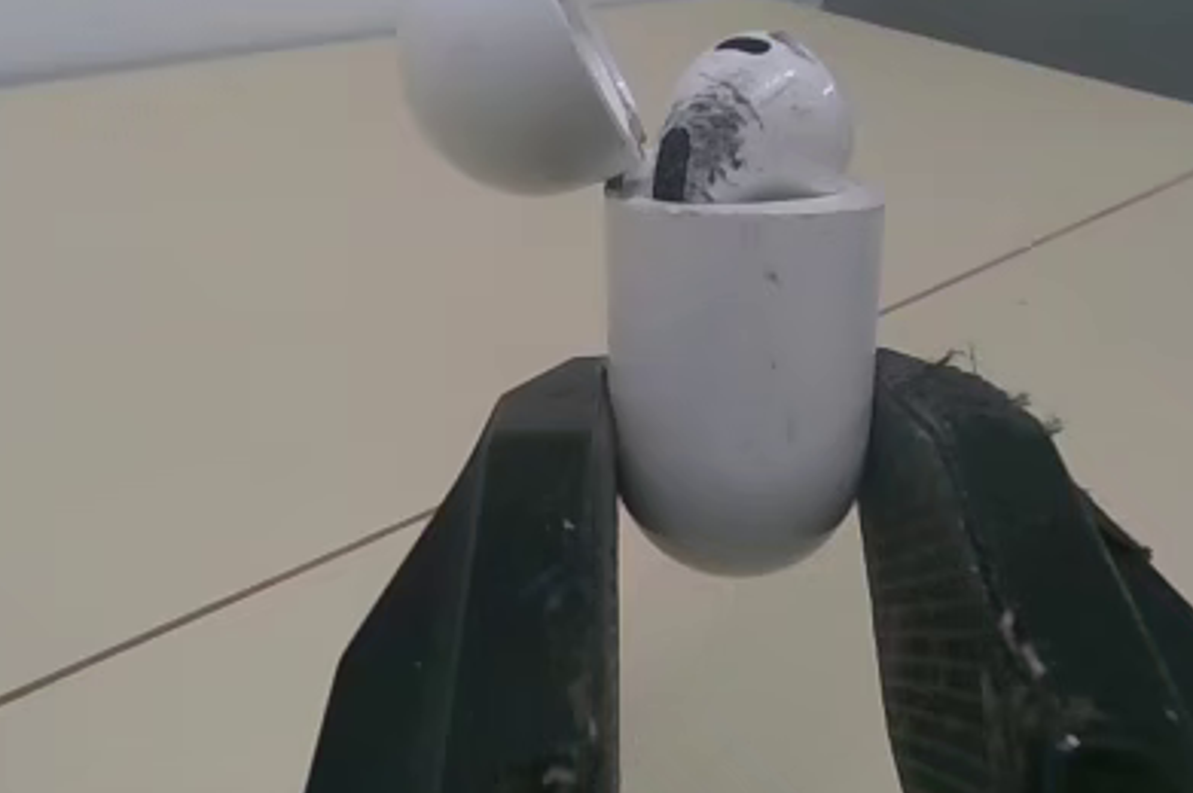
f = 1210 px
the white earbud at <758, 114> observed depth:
8 cm
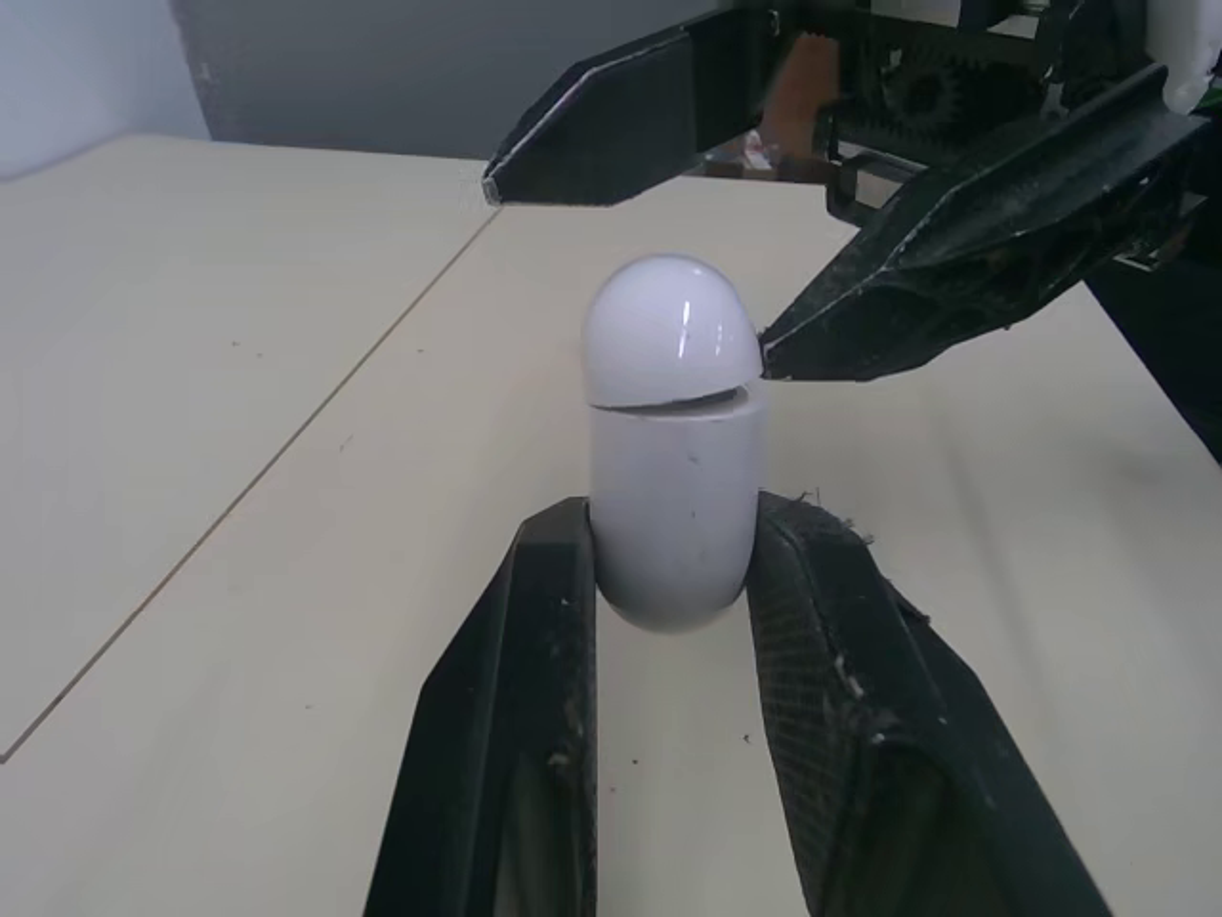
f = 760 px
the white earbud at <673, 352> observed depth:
8 cm
